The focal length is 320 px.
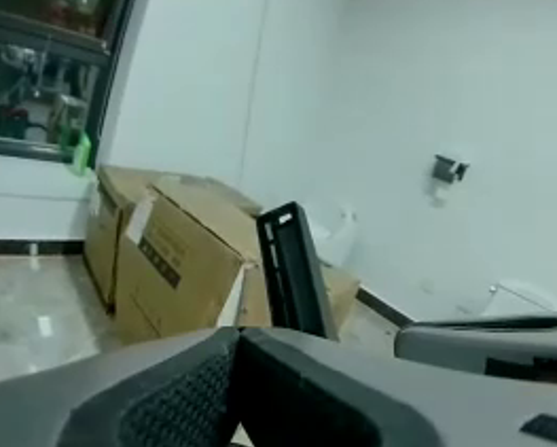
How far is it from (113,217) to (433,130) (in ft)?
6.196

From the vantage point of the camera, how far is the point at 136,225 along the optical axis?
1.013 metres

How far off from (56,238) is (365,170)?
1.961 m

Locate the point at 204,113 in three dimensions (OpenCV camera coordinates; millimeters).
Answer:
(-421, -631, 1722)

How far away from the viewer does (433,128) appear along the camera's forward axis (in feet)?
6.260

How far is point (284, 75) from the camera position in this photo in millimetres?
2010

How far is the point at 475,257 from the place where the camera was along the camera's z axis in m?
1.814

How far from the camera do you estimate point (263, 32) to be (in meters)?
1.758

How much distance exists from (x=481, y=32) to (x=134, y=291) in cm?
236.2

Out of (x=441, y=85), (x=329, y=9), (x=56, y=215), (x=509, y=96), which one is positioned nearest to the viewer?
(x=56, y=215)

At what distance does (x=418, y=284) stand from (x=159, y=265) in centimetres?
168.6

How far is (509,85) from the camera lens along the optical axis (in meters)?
1.611

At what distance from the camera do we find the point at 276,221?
0.969ft

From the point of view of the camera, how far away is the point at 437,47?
1.833 meters

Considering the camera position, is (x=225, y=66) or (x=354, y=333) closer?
(x=225, y=66)

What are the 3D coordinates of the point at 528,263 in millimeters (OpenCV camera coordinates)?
(1424, 270, 1641)

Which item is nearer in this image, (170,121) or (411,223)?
(170,121)

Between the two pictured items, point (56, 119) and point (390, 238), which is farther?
point (390, 238)

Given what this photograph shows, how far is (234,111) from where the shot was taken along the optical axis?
185.9 cm

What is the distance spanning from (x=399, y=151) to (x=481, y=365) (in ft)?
6.954

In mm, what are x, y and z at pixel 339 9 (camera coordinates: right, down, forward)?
(515, -1615, 2115)

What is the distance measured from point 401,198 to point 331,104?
0.866m

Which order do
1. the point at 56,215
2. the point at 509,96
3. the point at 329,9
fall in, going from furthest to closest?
the point at 329,9, the point at 509,96, the point at 56,215
